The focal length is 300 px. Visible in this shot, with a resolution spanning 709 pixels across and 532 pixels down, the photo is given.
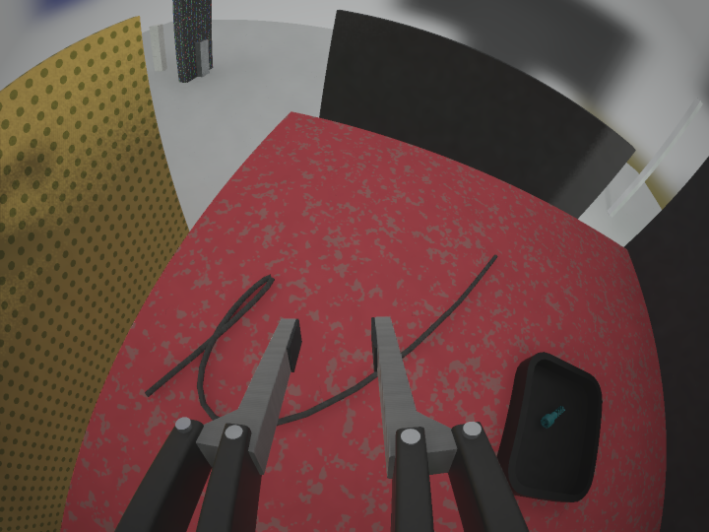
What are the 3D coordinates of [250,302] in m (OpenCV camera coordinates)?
(-0.086, 0.030, 0.233)

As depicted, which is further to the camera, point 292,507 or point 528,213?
point 528,213

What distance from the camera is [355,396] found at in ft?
0.697

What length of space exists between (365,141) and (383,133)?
26.9 cm

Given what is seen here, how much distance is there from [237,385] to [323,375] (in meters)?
0.067

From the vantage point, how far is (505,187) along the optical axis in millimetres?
418

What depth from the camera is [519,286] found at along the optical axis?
308 mm

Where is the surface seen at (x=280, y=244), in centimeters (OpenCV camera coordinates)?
(-7.1, -2.0, 27.7)

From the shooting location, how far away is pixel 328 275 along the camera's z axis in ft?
0.880

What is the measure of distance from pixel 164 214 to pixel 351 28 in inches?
24.23

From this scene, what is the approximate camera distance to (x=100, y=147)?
0.364 meters

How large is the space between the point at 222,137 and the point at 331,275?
155.1cm

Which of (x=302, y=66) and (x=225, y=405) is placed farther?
(x=302, y=66)

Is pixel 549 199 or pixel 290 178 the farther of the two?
pixel 549 199

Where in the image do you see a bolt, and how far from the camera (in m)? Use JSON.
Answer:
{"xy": [549, 418], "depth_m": 0.208}

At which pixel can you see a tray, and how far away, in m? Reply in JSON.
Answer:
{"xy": [557, 444], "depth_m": 0.204}

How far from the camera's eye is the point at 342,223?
1.005 feet

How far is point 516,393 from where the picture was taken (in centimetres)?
22.5

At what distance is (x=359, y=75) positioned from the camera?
21.00 inches
